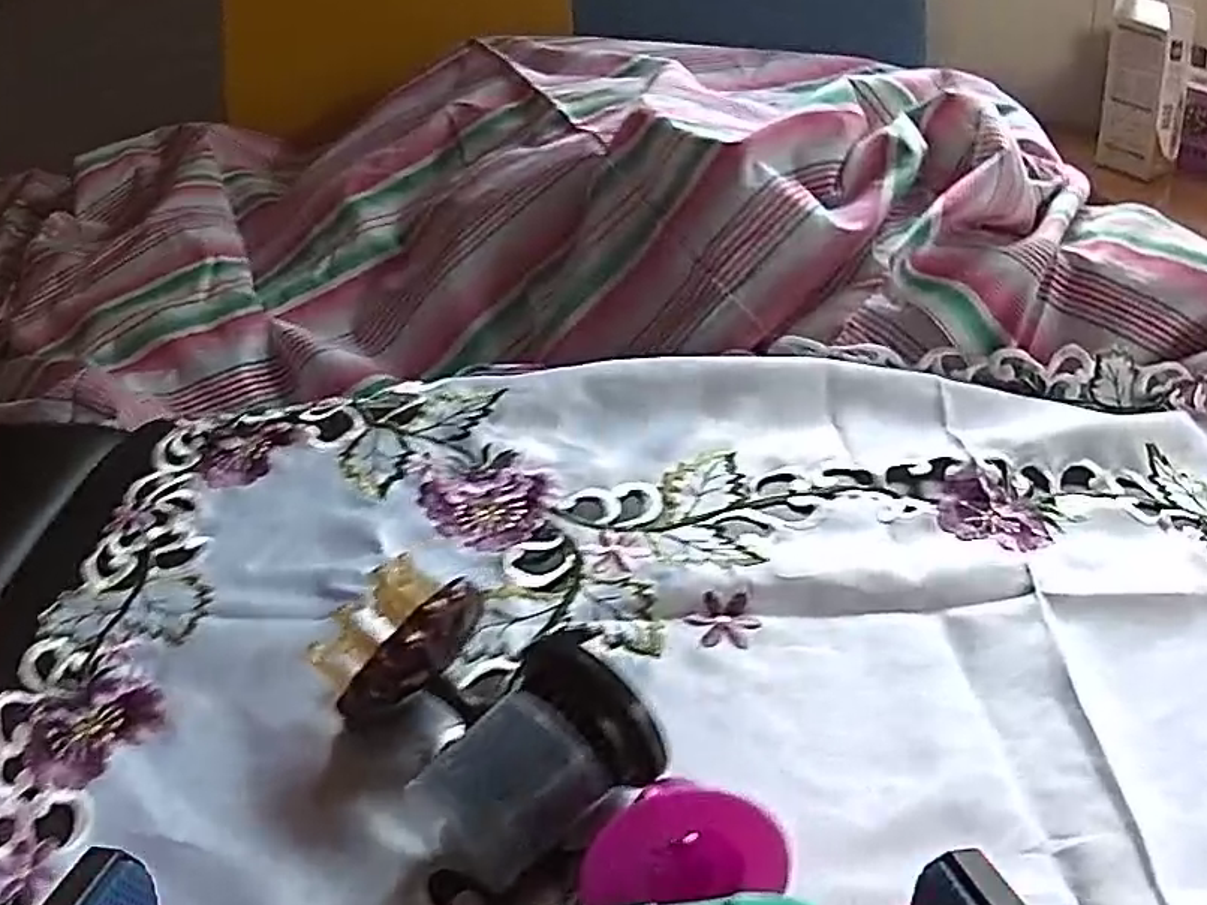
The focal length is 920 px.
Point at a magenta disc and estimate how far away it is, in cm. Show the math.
Location: (689, 845)
Edge pixels: (583, 852), (783, 830)
Apparent size = sqrt((783 - 583)**2 + (852 - 830)**2) = 201 px
Physical size ~ 5.5 cm
Depth = focal length * physical size / apparent size = 920 * 5.5 / 201 = 25.2 cm
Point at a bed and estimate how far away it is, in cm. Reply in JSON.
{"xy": [493, 238], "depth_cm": 63.0}
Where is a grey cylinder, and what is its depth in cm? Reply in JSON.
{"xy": [509, 778], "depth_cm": 25.8}
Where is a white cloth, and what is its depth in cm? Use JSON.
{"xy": [1075, 763], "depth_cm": 28.5}
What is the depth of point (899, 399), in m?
0.462
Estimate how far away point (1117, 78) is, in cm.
77.5
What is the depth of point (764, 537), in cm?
39.3
